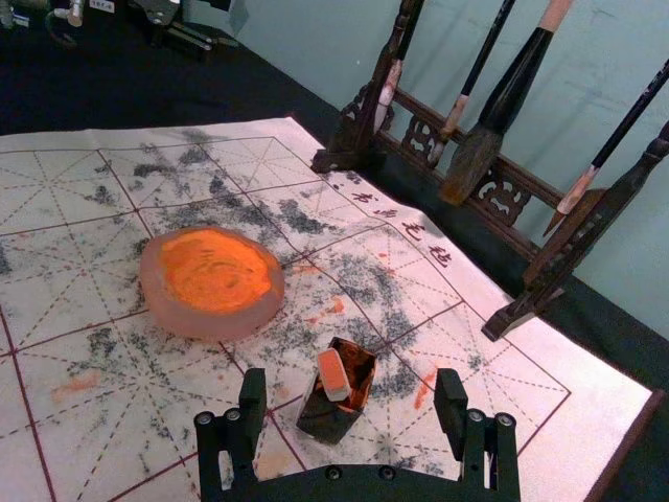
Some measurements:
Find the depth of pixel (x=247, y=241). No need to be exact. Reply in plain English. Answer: Its depth is about 12 inches.
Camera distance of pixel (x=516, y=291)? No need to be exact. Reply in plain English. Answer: Depth: 15 inches.
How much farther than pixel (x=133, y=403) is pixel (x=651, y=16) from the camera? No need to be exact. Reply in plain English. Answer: Close to 5 inches.
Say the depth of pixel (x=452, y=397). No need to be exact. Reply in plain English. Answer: Looks like 6 inches.
